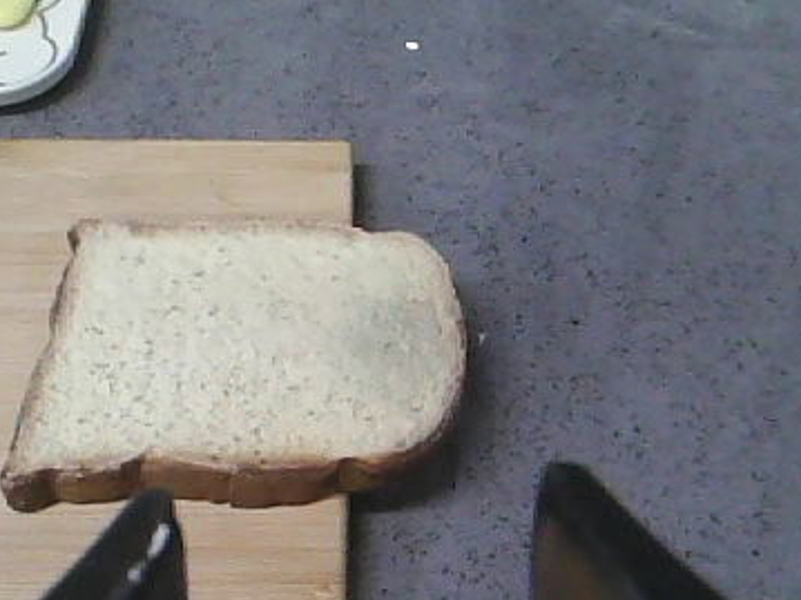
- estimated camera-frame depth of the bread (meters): 0.352
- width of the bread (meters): 0.136
